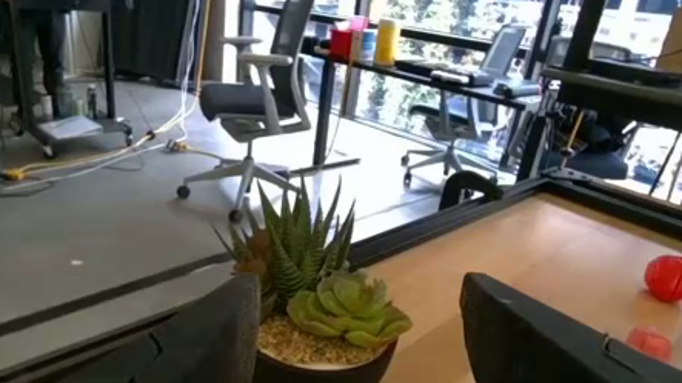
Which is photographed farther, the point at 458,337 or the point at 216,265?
the point at 216,265

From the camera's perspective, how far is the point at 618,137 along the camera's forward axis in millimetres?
2570

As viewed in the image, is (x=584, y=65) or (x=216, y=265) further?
(x=216, y=265)

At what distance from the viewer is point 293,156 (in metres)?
3.44

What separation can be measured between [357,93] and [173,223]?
7.197ft

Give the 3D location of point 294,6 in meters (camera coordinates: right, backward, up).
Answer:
(-0.198, -2.121, 0.776)

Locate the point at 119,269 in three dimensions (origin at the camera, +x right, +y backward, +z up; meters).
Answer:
(-0.896, -1.954, -0.317)

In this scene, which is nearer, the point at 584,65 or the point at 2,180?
the point at 584,65

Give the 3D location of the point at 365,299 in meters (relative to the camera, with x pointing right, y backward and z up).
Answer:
(0.015, -0.307, -0.067)

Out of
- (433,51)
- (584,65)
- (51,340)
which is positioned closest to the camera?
(584,65)

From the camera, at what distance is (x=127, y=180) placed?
2795mm

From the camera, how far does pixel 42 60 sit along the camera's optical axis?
3285mm

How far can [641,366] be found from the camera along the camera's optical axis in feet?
0.22

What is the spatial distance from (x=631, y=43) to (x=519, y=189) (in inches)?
108.63

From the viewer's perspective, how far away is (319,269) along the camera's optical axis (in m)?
0.33

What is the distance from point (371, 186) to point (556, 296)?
2652 millimetres

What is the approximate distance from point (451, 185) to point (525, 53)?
3.05m

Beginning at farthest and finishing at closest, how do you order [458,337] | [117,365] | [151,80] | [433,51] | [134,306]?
[151,80] > [433,51] > [134,306] > [458,337] > [117,365]

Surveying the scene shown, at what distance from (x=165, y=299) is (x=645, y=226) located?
5.159 feet

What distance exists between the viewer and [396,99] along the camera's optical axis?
3.91 meters

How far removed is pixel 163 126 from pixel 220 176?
120.9 cm

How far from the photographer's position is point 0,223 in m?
2.18

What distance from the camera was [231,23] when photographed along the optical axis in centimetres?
448.9
